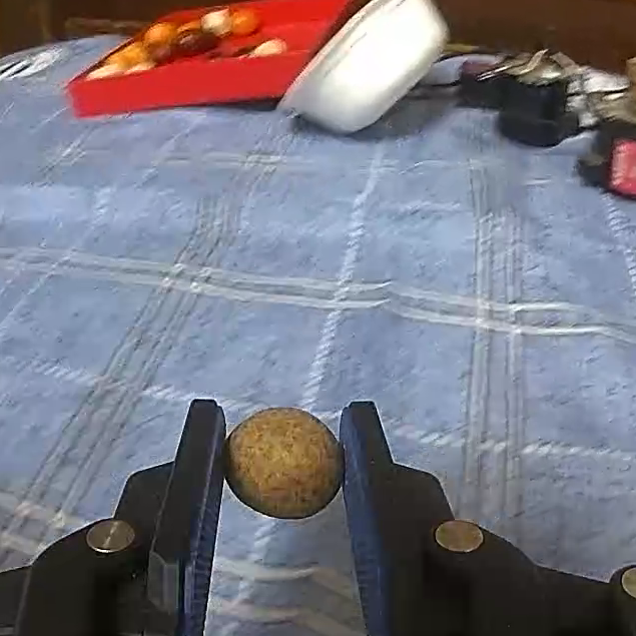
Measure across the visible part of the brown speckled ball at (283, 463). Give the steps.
Physical size ≈ 2.1 cm
Opposite edges: (283, 407), (283, 520)
Size in pixels = 520 - 407 = 113 px
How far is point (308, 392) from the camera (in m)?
0.24
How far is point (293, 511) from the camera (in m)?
0.10
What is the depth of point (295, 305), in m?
0.29
